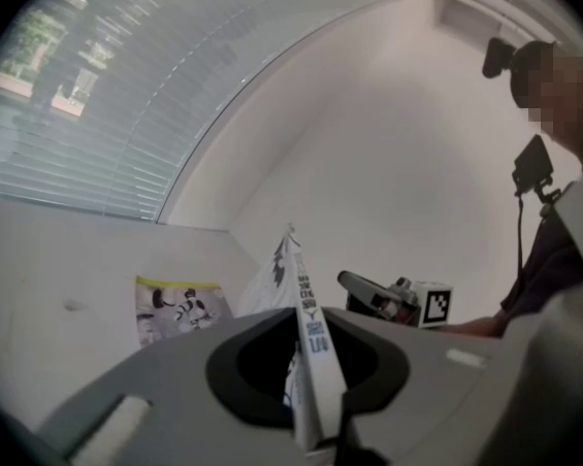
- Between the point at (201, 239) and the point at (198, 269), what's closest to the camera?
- The point at (198, 269) is nearer the lens.
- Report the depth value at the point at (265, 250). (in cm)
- 58.2cm or so.
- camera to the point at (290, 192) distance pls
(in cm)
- Looks like 56.0cm.
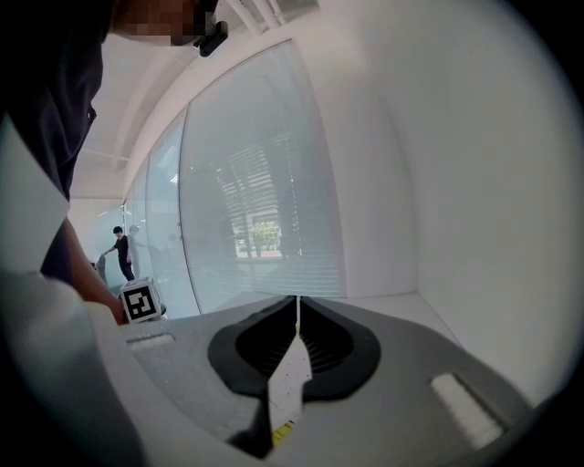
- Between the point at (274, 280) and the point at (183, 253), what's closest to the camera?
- The point at (274, 280) is nearer the lens.
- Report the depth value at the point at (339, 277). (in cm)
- 49.0cm or so.
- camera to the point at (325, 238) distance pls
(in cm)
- Looks like 49.9cm.
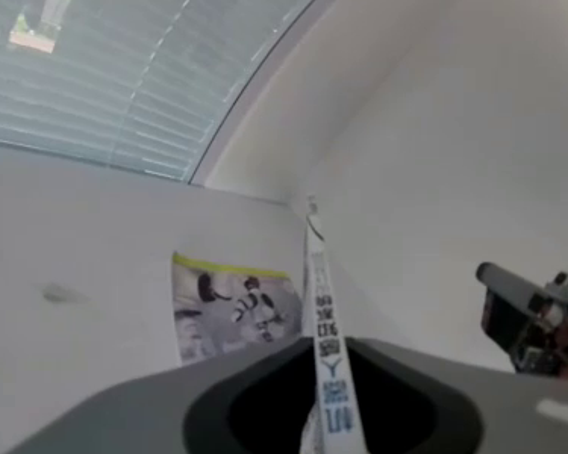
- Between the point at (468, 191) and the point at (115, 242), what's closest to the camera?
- The point at (115, 242) is nearer the lens.
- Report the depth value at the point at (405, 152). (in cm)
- 46.9cm or so.
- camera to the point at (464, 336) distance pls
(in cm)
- Looks like 37.5cm.
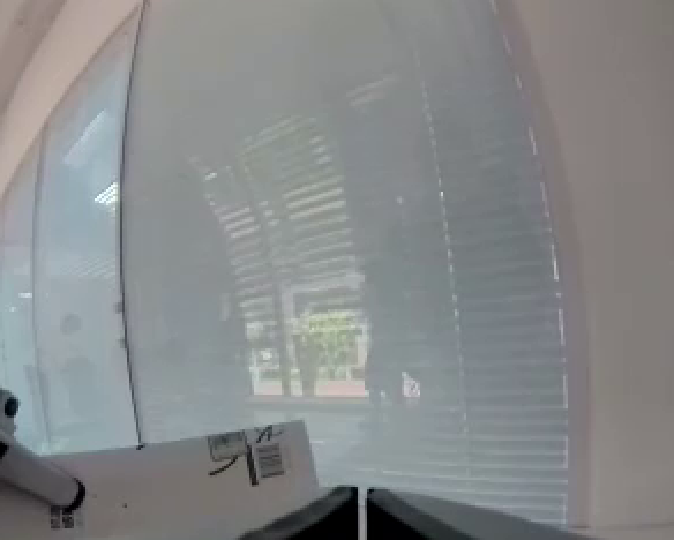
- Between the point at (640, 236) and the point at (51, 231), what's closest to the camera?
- The point at (640, 236) is nearer the lens.
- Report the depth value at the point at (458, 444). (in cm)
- 42.7cm or so.
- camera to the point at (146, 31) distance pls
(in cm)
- Looks like 97.9cm.
